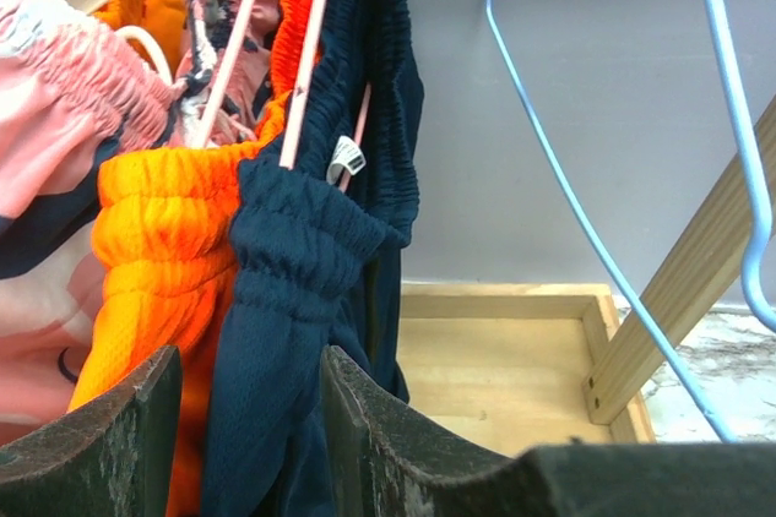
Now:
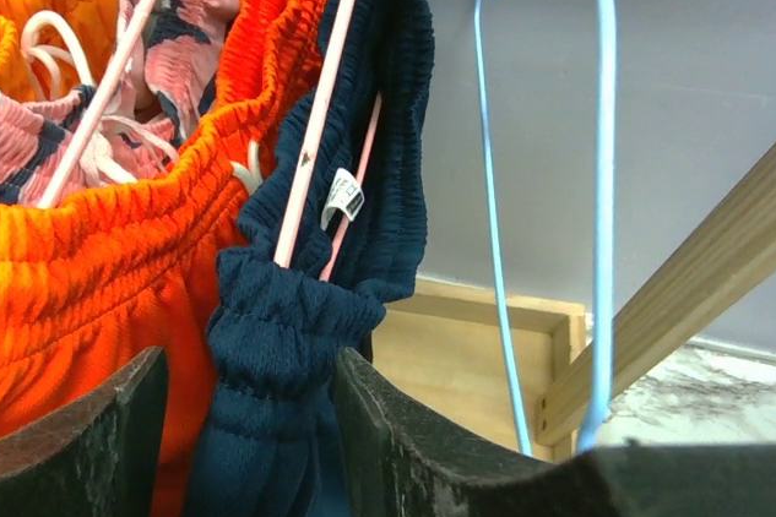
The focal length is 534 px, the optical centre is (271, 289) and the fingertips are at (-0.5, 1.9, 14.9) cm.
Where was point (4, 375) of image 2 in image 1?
[178, 304]
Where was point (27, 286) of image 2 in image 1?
[193, 219]
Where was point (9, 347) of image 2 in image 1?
[180, 278]
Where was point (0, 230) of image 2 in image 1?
[169, 168]
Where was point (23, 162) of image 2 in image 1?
[156, 137]
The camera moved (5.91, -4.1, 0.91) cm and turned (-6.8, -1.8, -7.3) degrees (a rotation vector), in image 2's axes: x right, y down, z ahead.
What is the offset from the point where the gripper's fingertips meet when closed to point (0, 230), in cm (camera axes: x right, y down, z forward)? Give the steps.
Same point in image 1: (169, 168)
Lens distortion: small
With the camera's turn undone = (169, 168) rotated by (6.8, 1.8, 7.3) degrees = (204, 89)
Disparity in x = 204 - 0 = 204 px
Pixels from centre = 204 - 271 = -67 px
Depth = (focal length · move right - pixels from centre · move ahead) / disparity = (534 · 5.91 - (-67) · 0.91) / 204 = (3155.94 - (-60.97)) / 204 = 3216.91 / 204 = 15.8 cm
Right of the camera = (x - centre x) · depth / focal length = (0 - 271) · 15.8 / 534 = -8.0 cm
Down from the camera = (y - centre y) · depth / focal length = (230 - 289) · 15.8 / 534 = -1.7 cm
Offset = (right, down, depth) - fingertips = (-8.0, -1.7, 15.8) - (-0.5, 1.9, 14.9) = (-7.5, -3.6, 0.9) cm
Would closing now pinch that exact spot? no
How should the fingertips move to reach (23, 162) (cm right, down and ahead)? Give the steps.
Same point in image 1: (156, 137)
Lens distortion: small
With the camera's turn undone = (156, 137) rotated by (6.8, 1.8, 7.3) degrees = (194, 54)
Disparity in x = 194 - 23 = 171 px
Pixels from centre = 194 - 271 = -77 px
Depth = (focal length · move right - pixels from centre · move ahead) / disparity = (534 · 5.91 - (-77) · 0.91) / 171 = (3155.94 - (-70.07)) / 171 = 3226.01 / 171 = 18.9 cm
Right of the camera ≈ -8.9 cm
Down from the camera ≈ -4.6 cm
Offset = (right, down, depth) - fingertips = (-8.9, -4.6, 18.9) - (-0.5, 1.9, 14.9) = (-8.4, -6.5, 4.0) cm
Would closing now pinch that exact spot? no
